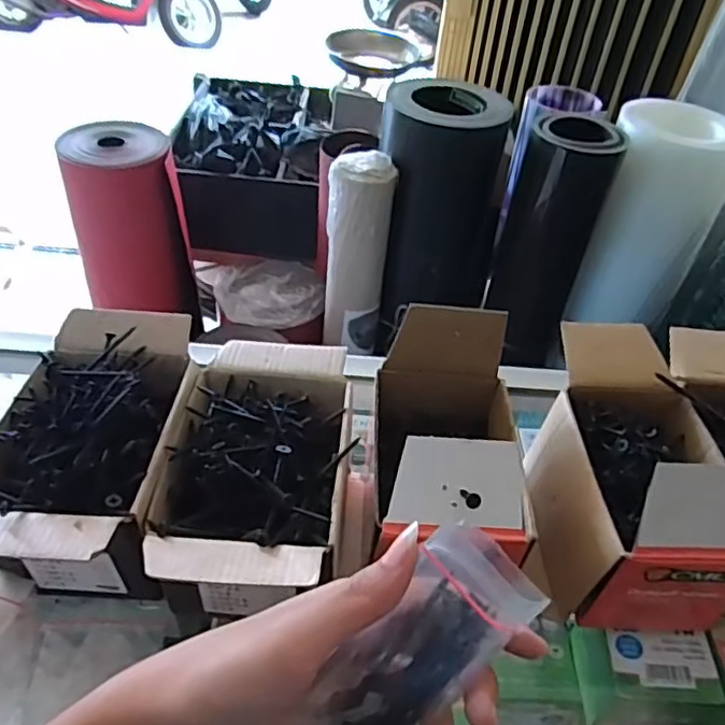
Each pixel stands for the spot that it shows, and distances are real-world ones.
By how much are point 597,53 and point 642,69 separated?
175mm

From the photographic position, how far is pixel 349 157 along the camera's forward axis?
1.19m

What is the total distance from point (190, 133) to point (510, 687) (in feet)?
5.36

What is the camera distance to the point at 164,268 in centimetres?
141.7

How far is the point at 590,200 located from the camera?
1178 millimetres

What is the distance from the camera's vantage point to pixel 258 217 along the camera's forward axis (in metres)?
1.66

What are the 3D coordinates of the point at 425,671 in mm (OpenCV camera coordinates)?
(24, 116, 243)

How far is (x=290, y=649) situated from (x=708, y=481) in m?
0.23

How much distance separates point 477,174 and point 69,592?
108.1 centimetres

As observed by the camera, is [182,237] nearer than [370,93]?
Yes

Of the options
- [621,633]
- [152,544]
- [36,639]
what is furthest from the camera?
[621,633]

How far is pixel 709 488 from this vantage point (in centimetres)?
31.8

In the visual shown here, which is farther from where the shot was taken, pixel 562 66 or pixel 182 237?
pixel 562 66

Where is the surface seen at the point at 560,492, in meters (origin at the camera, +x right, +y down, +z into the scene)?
(0.119, 0.078, 0.390)

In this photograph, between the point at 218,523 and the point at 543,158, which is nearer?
the point at 218,523

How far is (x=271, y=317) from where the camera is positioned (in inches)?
57.08

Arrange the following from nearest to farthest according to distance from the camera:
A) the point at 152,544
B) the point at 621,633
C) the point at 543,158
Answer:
1. the point at 152,544
2. the point at 621,633
3. the point at 543,158

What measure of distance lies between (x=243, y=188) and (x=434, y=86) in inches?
22.96

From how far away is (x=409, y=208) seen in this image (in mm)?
1268

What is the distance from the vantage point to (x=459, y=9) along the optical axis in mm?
2030

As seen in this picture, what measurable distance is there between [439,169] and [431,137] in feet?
0.20

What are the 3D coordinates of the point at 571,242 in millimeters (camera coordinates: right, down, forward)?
(396, -227, 1225)

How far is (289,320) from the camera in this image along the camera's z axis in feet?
4.77
